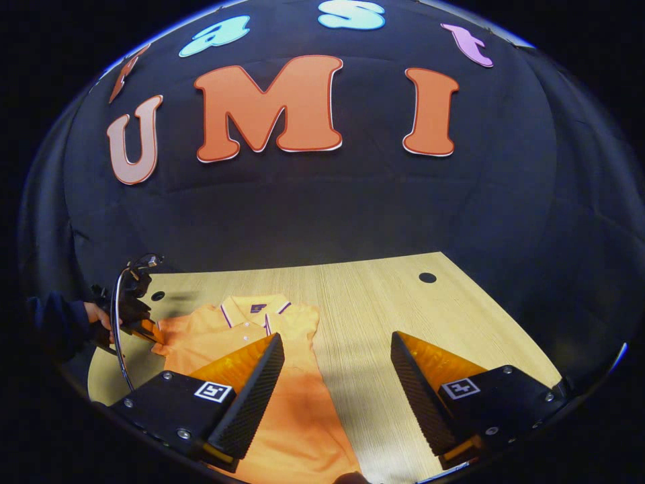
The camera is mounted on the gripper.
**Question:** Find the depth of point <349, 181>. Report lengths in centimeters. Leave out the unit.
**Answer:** 50.9

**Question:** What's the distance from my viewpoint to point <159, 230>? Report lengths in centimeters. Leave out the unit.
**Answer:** 53.9

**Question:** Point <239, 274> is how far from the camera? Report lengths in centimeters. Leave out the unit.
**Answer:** 62.7

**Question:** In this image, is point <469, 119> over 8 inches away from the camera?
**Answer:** Yes.

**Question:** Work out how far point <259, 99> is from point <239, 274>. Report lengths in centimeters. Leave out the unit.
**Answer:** 55.0

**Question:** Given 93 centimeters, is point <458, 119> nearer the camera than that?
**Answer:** Yes.

